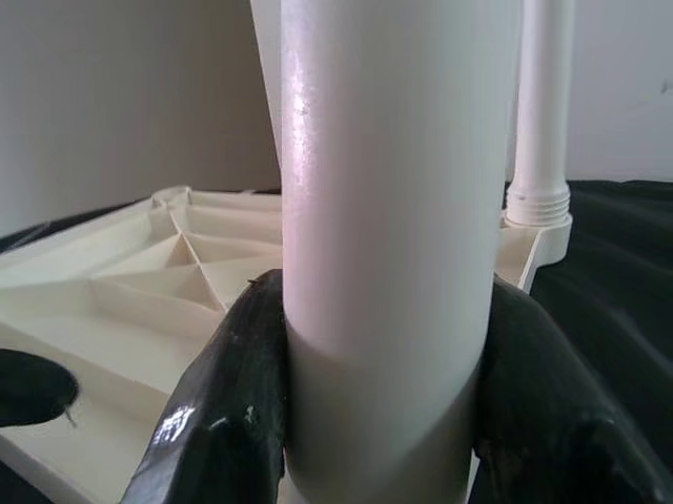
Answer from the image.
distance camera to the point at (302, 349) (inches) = 2.6
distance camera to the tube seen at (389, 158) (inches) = 2.2
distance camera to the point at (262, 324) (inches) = 2.7
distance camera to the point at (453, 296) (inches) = 2.4
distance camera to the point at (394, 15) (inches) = 2.1
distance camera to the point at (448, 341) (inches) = 2.4
